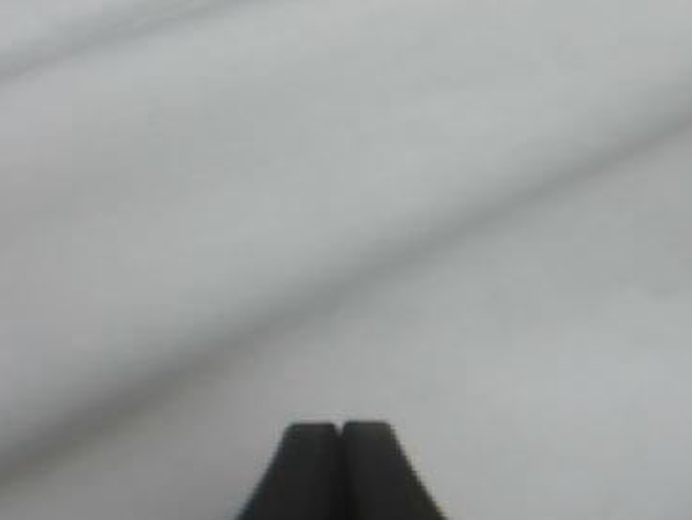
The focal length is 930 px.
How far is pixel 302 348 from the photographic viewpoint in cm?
18.5

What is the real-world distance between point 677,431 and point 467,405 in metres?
0.046

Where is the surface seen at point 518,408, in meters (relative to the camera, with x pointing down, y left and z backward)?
(0.031, -0.035, -0.193)

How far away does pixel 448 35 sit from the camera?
0.184 meters

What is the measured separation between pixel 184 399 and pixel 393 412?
0.136ft

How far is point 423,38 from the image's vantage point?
0.603ft

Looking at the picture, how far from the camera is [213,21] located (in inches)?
6.95

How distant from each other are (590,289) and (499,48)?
0.172 feet

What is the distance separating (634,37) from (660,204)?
0.035 metres

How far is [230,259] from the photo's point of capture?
7.13 inches

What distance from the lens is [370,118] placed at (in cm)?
18.3

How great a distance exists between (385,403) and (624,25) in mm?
90

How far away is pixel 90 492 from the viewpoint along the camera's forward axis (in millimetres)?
180

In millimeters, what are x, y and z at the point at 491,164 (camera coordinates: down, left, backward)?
(-19, -29, -188)

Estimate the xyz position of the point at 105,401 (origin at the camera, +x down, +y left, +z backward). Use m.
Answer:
(0.027, 0.046, -0.179)

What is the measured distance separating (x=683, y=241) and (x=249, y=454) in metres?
0.099

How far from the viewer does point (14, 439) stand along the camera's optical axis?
177mm

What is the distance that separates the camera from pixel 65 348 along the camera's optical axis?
0.177 m
